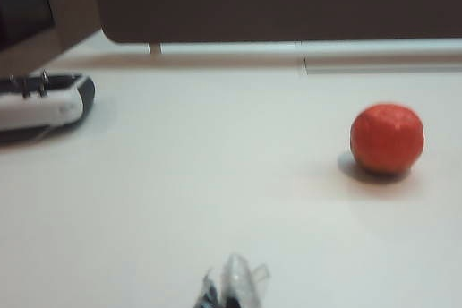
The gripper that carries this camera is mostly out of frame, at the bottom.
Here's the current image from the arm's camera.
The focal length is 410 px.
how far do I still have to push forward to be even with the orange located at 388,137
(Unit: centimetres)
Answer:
Counting only the direction the gripper points, the orange located at 388,137 is ahead of the jaw tips by 28.5 centimetres.
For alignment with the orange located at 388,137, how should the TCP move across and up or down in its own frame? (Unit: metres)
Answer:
The in-plane displacement from the gripper axis to the orange located at 388,137 amounts to 0.133 metres to the right and 0.110 metres down.
